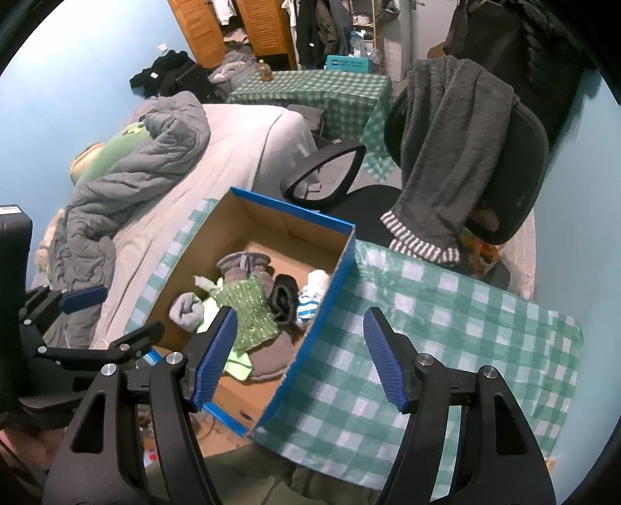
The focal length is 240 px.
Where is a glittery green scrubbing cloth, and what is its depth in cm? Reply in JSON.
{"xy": [244, 295], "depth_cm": 35.1}
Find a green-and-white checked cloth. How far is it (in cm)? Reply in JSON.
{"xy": [356, 102], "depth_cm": 119.4}
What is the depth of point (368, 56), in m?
1.35
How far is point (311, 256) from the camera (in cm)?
41.7
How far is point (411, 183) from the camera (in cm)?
60.7
